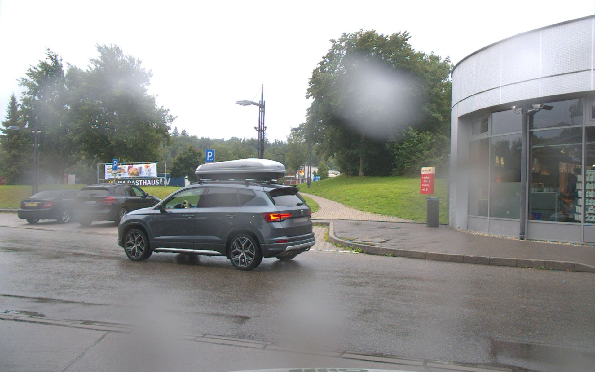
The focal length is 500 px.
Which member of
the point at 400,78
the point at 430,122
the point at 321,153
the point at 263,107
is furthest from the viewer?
the point at 321,153

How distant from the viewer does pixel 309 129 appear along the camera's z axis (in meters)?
44.4

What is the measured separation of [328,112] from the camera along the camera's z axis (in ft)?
140

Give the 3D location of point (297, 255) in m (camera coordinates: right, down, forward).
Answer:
(-0.08, 1.26, 9.10)

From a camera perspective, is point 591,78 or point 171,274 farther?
point 591,78

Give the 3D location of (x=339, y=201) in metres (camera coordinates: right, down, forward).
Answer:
(2.31, 1.08, 30.79)

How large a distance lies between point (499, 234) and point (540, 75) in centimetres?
453

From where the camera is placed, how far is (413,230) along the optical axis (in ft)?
51.7

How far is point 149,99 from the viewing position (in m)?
55.6

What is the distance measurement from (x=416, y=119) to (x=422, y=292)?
3815cm

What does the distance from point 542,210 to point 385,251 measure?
566 centimetres

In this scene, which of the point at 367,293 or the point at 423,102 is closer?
the point at 367,293

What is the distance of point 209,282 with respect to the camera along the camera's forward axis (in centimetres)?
800

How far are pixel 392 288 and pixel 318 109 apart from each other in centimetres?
3727

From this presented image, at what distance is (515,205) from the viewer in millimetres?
14417

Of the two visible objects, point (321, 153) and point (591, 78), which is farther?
point (321, 153)

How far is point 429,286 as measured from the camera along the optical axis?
25.6ft

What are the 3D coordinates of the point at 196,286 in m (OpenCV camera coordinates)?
(-1.62, 1.50, 7.62)

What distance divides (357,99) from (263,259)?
37655 mm

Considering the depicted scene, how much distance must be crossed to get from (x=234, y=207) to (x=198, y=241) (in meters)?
0.95

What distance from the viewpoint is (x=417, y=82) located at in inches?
1651

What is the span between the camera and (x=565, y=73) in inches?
506

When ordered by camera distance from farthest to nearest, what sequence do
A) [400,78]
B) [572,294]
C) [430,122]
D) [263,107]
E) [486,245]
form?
1. [400,78]
2. [430,122]
3. [263,107]
4. [486,245]
5. [572,294]
